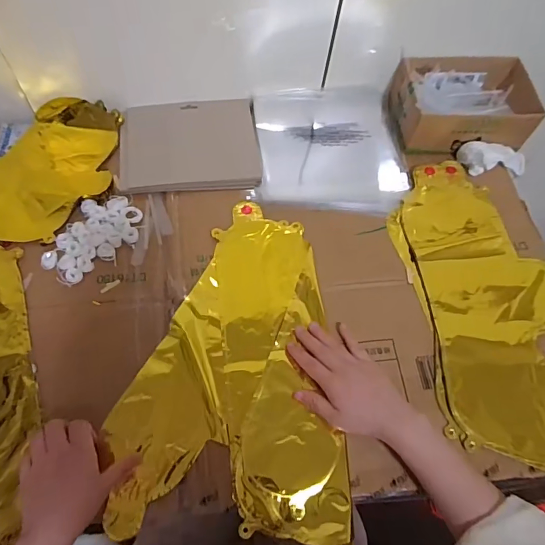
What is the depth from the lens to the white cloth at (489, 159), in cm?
62.1
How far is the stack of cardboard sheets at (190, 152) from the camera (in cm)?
62.4
